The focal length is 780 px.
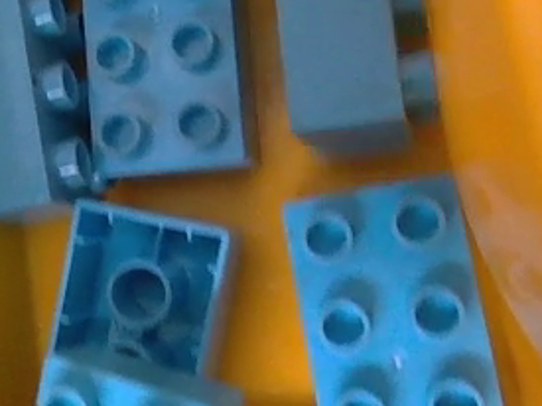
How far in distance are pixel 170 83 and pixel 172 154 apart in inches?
0.57

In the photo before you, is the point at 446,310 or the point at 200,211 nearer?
the point at 446,310

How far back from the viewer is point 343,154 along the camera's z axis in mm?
160

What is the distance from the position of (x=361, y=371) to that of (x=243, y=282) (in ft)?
0.116

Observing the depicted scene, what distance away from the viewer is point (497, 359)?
0.146 meters

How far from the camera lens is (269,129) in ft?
0.557

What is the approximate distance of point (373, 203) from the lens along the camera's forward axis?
146 millimetres

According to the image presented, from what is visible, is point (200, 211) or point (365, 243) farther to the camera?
point (200, 211)

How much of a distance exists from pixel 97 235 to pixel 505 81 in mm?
85

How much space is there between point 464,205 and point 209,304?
0.163 ft

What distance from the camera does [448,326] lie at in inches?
5.63

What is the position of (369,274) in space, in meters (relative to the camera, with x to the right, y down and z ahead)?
(0.017, 0.013, 0.146)

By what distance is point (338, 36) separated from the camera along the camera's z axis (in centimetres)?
13.4

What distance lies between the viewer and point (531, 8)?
9.5 cm

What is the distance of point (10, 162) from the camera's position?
0.147 meters

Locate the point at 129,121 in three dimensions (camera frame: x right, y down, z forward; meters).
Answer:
(-0.029, -0.017, 0.154)

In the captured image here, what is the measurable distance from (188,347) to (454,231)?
54 mm

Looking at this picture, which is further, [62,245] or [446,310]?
[62,245]

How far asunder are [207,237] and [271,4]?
2.11 inches

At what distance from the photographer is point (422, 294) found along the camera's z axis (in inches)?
5.56

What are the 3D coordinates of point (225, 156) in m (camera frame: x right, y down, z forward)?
(-0.009, -0.009, 0.152)
